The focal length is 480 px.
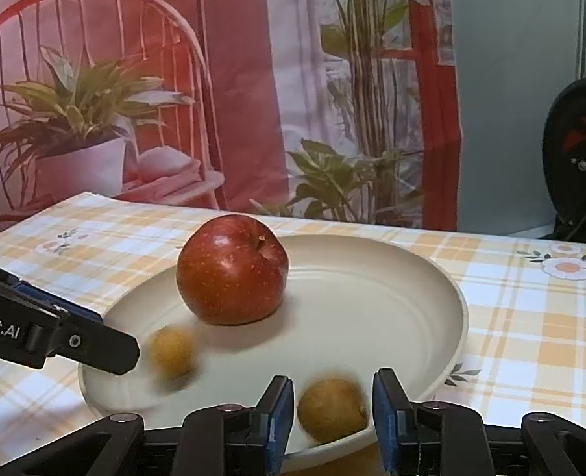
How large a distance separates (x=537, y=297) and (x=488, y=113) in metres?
1.182

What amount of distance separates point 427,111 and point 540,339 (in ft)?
2.465

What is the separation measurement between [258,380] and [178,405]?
0.041 metres

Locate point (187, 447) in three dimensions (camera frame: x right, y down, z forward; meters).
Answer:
(-0.019, 0.036, 0.078)

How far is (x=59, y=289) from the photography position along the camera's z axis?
37.0 centimetres

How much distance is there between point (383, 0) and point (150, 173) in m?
0.510

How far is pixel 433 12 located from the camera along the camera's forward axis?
33.31 inches

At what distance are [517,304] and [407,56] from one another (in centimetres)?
71.1

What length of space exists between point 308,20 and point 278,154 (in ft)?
0.784

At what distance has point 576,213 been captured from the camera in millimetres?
1178

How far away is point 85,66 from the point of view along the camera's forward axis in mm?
641

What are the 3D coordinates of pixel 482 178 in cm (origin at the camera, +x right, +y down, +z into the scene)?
(55.9, -18.4, 135.9)

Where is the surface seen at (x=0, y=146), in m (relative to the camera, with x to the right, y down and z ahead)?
(-0.438, -0.142, 0.620)

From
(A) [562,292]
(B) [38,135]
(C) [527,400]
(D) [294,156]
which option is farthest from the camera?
(D) [294,156]

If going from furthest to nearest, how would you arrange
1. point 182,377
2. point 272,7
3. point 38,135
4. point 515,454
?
point 272,7 > point 38,135 > point 182,377 > point 515,454

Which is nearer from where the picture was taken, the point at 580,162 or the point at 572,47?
the point at 580,162

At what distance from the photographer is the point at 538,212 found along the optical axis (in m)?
1.428

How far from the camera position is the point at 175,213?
0.515 meters

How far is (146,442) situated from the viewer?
8.6cm

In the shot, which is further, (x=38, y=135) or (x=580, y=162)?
(x=580, y=162)

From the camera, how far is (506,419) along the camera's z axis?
18.2cm

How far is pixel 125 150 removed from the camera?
707 mm

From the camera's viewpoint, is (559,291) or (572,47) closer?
(559,291)
